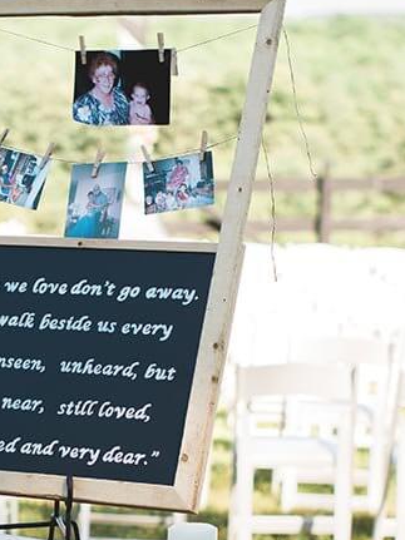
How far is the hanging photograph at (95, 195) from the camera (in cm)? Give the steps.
Opposite edges: (101, 161), (101, 239)
True span ~ 14.0 cm
Apparent span = 239 - 161 = 78 px
Focal length ~ 1640 px
Distance from the camera = focal length * true span / apparent span = 1640 * 14.0 / 78 = 294.4 cm
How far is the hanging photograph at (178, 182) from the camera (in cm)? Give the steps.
Opposite edges: (142, 182), (215, 182)
True span ~ 12.5 cm
Apparent span = 215 - 142 = 73 px
Distance from the camera = focal length * true span / apparent span = 1640 * 12.5 / 73 = 280.8 cm
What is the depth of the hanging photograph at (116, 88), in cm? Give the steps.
Opposite edges: (73, 86), (171, 86)
True span ~ 17.4 cm
Apparent span = 171 - 73 = 98 px
Distance from the camera = focal length * true span / apparent span = 1640 * 17.4 / 98 = 291.2 cm
